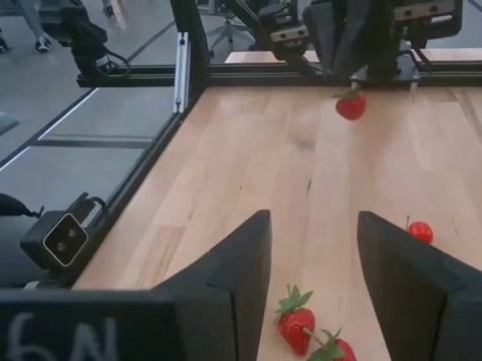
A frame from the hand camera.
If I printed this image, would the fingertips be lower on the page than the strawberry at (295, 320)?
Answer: no
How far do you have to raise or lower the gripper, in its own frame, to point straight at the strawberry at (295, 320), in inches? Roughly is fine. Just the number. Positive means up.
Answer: -6
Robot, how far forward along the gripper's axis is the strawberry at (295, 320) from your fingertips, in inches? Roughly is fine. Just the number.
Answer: 4
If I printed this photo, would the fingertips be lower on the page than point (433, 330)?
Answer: no
